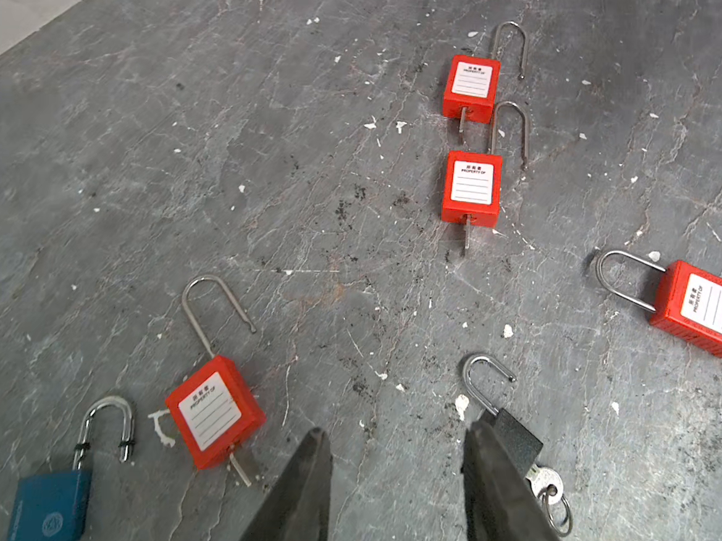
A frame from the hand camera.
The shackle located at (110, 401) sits 249 mm from the gripper's fingertips.
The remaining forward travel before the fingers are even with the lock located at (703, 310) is 132 mm.
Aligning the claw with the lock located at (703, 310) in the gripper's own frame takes 184 mm right and 68 mm down.
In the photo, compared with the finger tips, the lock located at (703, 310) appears higher.
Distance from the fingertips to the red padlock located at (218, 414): 186 mm.
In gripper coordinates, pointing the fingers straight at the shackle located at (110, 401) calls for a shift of 176 mm left and 124 mm down.
